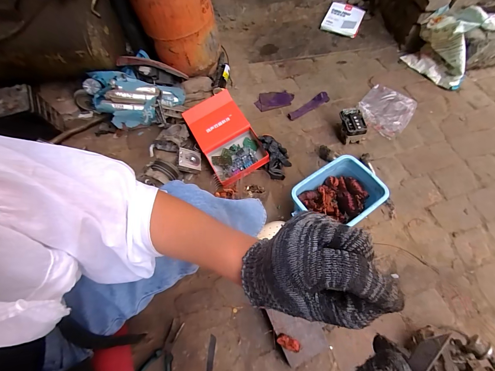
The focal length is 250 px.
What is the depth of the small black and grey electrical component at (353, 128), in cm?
102.5
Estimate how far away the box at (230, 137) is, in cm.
98.2
